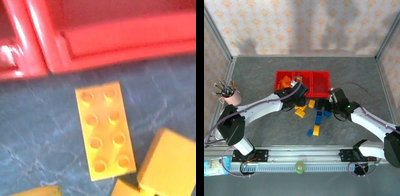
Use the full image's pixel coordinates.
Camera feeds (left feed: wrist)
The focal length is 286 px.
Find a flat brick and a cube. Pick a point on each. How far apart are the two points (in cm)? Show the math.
Flat brick: at (105, 130), depth: about 19.8 cm
Cube: at (174, 163), depth: about 17.6 cm
Gap in the image plane: about 4.8 cm
Depth gap = 19.8 - 17.6 = 2.2 cm
Total distance = sqrt(gap in the image plane^2 + depth gap^2) = sqrt(4.8^2 + 2.2^2) = 5.3 cm
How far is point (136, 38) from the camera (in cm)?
17.9
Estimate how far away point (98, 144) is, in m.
0.193
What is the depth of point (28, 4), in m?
0.147
